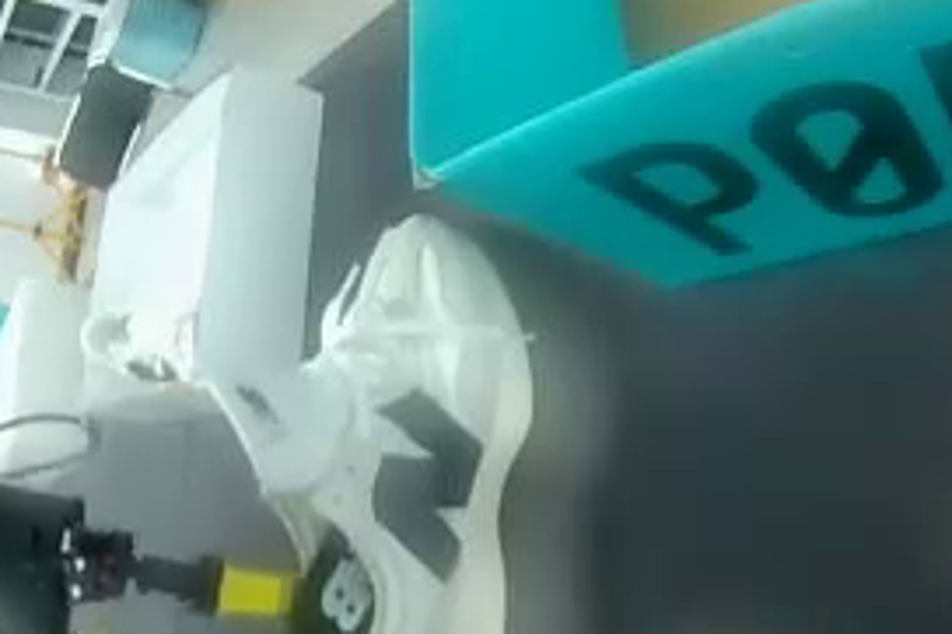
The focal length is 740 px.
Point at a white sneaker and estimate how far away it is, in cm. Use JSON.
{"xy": [383, 450], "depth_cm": 38.0}
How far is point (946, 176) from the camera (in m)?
0.191
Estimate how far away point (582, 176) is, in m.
0.231
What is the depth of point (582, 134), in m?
0.205
